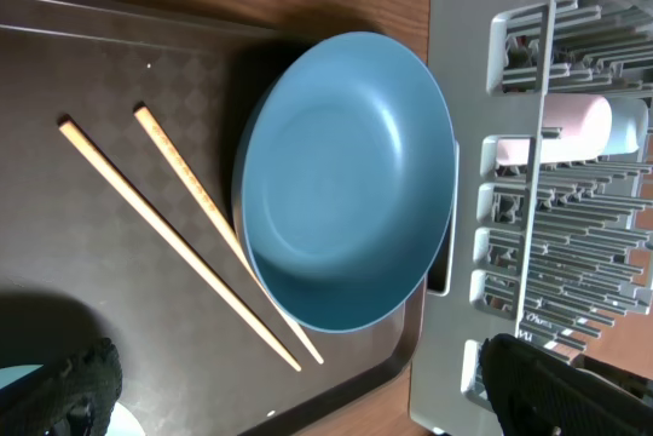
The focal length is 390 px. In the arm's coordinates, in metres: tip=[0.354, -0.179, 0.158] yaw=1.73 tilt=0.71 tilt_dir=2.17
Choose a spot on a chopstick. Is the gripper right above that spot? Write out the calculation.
Chopstick: pixel (86, 149)
Where the gripper would land: (120, 236)
Offset right in the image ≈ -0.013 m
Offset up in the image ≈ 0.049 m
Image right, in the arm's axes = (cos(yaw), sin(yaw)) = (cos(1.73), sin(1.73)) = (-0.159, 0.987)
Image up, in the arm's axes = (-sin(yaw), cos(yaw)) = (-0.987, -0.159)
Move = offset right × image right + offset up × image up = -0.013 × (-0.159, 0.987) + 0.049 × (-0.987, -0.159) = (-0.046, -0.021) m
Target = tip + move = (0.354, -0.179) + (-0.046, -0.021) = (0.308, -0.200) m
Length of the move = √((-0.046)² + (-0.021)²) = 0.051 m
Lined up (within 0.02 m)? 0.051 ≥ 0.02, so no
